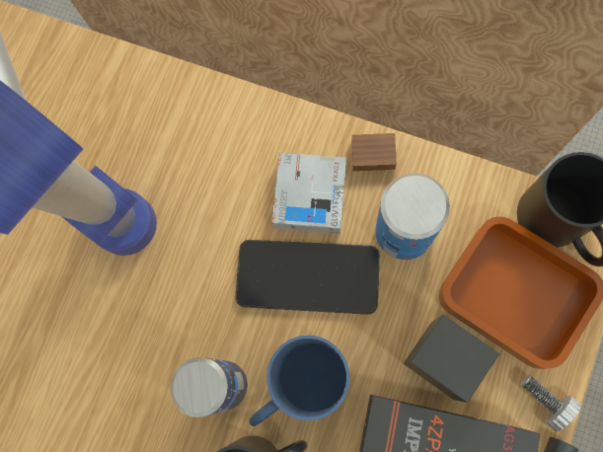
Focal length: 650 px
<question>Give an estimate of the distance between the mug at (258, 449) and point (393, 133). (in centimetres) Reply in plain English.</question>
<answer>Roughly 37.4 cm in a straight line.</answer>
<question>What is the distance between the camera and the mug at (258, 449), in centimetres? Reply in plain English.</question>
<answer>I'd say 62.0 cm.</answer>
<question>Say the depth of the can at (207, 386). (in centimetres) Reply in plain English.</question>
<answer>I'd estimate 59.1 cm.</answer>
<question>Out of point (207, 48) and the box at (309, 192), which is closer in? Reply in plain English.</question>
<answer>The box at (309, 192) is closer to the camera.</answer>
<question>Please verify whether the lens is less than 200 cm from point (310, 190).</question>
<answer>yes</answer>
